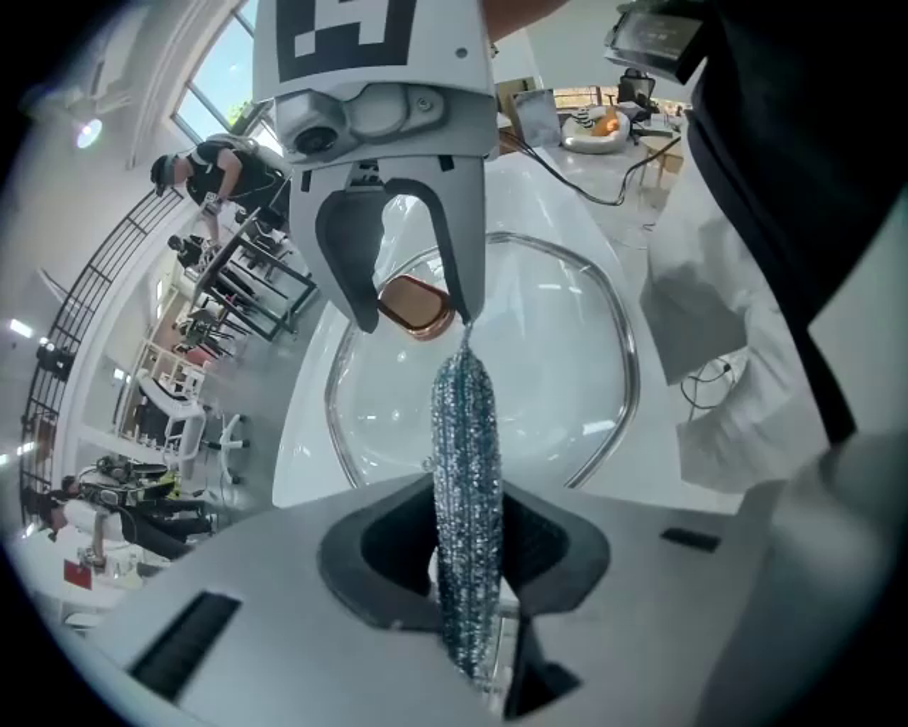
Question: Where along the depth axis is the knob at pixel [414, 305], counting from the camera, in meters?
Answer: Maybe 0.138 meters.

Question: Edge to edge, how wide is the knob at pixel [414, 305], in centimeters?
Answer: I'd put it at 3.6 centimeters.

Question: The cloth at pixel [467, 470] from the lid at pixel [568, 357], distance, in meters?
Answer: It's about 0.136 meters.

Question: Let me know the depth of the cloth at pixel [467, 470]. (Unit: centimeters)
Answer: 6.6 centimeters.

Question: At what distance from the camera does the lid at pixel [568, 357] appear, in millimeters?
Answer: It's 162 millimeters away.

